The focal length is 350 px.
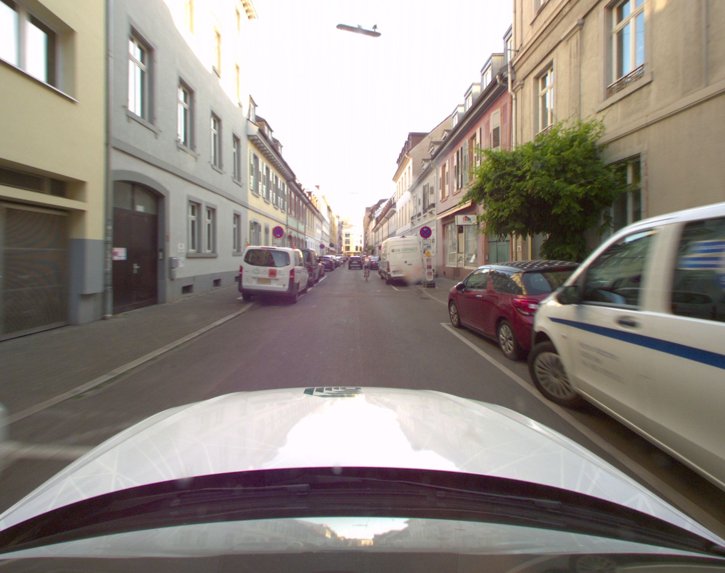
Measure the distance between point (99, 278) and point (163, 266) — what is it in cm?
306

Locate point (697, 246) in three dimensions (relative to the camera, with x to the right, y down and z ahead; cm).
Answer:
(190, -24, 221)

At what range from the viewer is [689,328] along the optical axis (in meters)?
2.20

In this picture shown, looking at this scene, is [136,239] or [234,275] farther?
[234,275]

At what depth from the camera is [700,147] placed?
6334mm

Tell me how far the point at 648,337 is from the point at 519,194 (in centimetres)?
681

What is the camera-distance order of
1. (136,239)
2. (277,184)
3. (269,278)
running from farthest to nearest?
1. (277,184)
2. (269,278)
3. (136,239)

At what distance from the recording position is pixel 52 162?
574 cm

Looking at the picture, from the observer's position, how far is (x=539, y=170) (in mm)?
8017

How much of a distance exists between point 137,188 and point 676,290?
10.8m

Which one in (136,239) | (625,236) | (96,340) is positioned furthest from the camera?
(136,239)

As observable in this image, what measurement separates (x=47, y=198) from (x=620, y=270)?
821cm

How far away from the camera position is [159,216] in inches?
389

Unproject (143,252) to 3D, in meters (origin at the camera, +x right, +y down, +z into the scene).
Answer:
(-6.18, -0.94, 9.25)

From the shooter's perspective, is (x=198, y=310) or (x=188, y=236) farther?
(x=188, y=236)

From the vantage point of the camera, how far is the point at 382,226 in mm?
68307

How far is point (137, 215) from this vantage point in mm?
9004

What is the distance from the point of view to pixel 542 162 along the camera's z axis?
314 inches

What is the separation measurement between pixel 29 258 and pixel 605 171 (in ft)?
38.0

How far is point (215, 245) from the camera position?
13.9m

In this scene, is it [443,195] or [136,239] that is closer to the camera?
[136,239]

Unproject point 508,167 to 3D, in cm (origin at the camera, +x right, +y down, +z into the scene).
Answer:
(355, -291, 883)

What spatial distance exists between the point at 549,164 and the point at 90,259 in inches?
396
